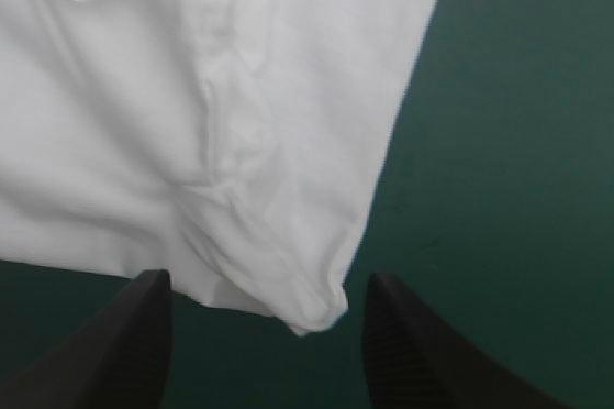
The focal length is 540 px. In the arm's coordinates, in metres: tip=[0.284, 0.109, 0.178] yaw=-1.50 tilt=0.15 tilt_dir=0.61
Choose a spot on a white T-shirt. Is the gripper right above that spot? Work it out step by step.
White T-shirt: at (172, 100)
Where the gripper would land: (283, 195)
Error right in the picture ≈ -0.044 m
Error up in the picture ≈ 0.035 m
Picture right, in the arm's axes = (cos(yaw), sin(yaw)) = (cos(-1.50), sin(-1.50)) = (0.071, -0.997)
Picture up, in the arm's axes = (-sin(yaw), cos(yaw)) = (0.997, 0.071)
Move = error right × picture right + error up × picture up = -0.044 × (0.071, -0.997) + 0.035 × (0.997, 0.071) = (0.032, 0.046) m
Target = tip + move = (0.284, 0.109) + (0.032, 0.046) = (0.316, 0.155) m
Distance to move = √(0.032² + 0.046²) = 0.056 m
Lined up (within 0.02 m)? 0.056 ≥ 0.02, so no
